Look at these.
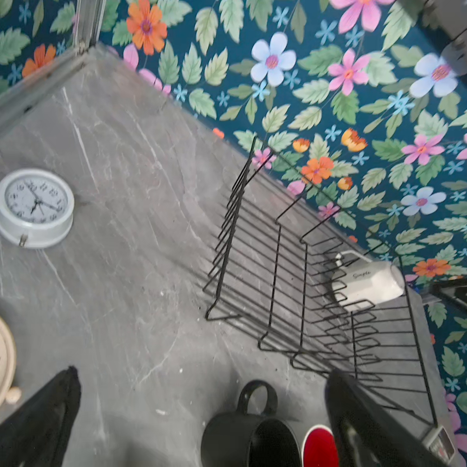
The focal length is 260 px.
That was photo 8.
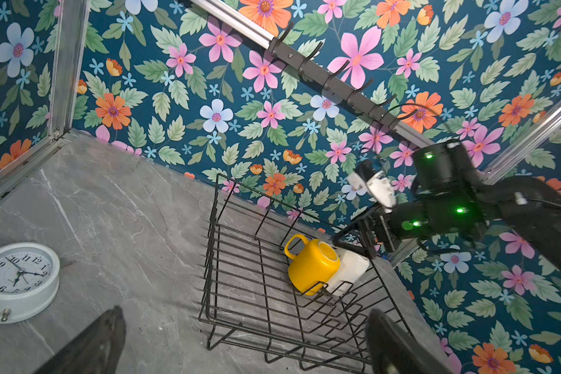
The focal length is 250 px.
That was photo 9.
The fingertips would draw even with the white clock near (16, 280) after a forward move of 167 millimetres.
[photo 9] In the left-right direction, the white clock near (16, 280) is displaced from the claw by 283 millimetres left.
